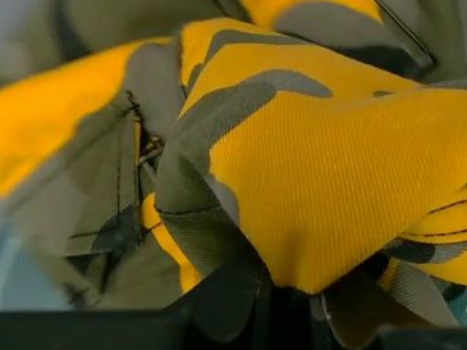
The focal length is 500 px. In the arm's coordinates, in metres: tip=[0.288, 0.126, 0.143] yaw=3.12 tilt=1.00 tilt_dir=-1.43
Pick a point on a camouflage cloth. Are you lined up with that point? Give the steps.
Camouflage cloth: at (342, 151)
Where the gripper would land, going straight down: (291, 226)
Gap right in the picture ≈ 0.023 m
Gap up in the picture ≈ 0.015 m
Picture right, in the arm's axes = (cos(yaw), sin(yaw)) = (cos(3.12), sin(3.12)) = (-1.000, 0.022)
Picture up, in the arm's axes = (-sin(yaw), cos(yaw)) = (-0.022, -1.000)
Move = gap right * picture right + gap up * picture up = 0.023 * (-1.000, 0.022) + 0.015 * (-0.022, -1.000) = (-0.023, -0.014) m
New position = tip + move = (0.288, 0.126) + (-0.023, -0.014) = (0.265, 0.112) m
Distance to move = sqrt((-0.023)^2 + (-0.014)^2) = 0.027 m
Lined up (within 0.02 m)? 0.027 >= 0.02, so no
